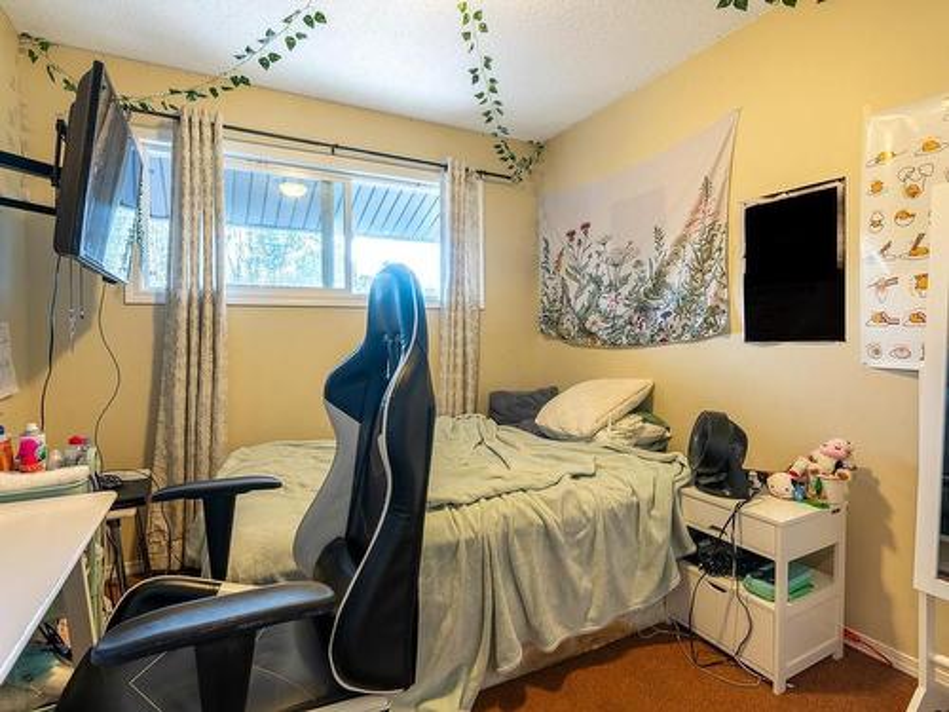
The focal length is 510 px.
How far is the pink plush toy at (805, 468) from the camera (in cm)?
180.3
